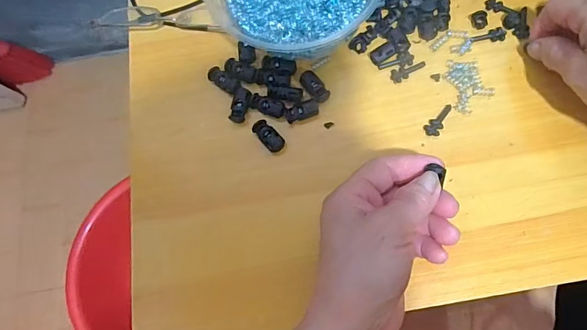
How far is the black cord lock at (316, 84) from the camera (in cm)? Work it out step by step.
Edges: (302, 72), (325, 100)
Physical size: about 2.9 cm
Size in pixels = sqrt((325 - 302)^2 + (100 - 72)^2) = 36 px
Focal length: about 410 px
Depth = focal length * physical size / size in pixels = 410 * 2.9 / 36 = 33.0 cm
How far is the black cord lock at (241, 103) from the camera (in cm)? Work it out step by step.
Edges: (244, 87), (236, 123)
Physical size: about 2.9 cm
Size in pixels = sqrt((244 - 236)^2 + (123 - 87)^2) = 37 px
Depth = focal length * physical size / size in pixels = 410 * 2.9 / 37 = 32.1 cm
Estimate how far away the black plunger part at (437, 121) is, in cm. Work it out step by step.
Edges: (451, 106), (426, 134)
Physical size: about 3.0 cm
Size in pixels = sqrt((451 - 426)^2 + (134 - 106)^2) = 38 px
Depth = focal length * physical size / size in pixels = 410 * 3.0 / 38 = 32.4 cm
